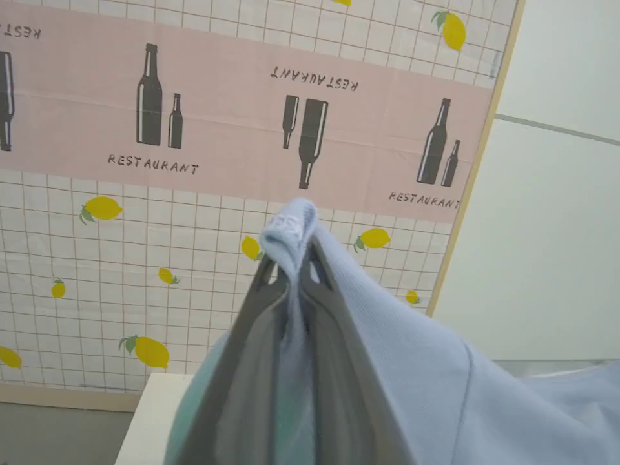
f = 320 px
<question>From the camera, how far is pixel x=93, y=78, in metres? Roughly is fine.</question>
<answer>I'd estimate 0.53 metres.</answer>
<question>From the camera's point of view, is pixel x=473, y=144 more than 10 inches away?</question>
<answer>Yes.</answer>
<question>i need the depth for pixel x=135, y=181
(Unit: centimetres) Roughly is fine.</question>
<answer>Roughly 60 centimetres.</answer>
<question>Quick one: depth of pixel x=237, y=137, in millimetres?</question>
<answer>Pixel x=237, y=137 sits about 617 millimetres away.</answer>
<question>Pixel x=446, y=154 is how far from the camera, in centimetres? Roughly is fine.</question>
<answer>That's 72 centimetres.</answer>
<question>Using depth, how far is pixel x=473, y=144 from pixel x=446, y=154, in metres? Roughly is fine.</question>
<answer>Somewhere around 0.07 metres.</answer>
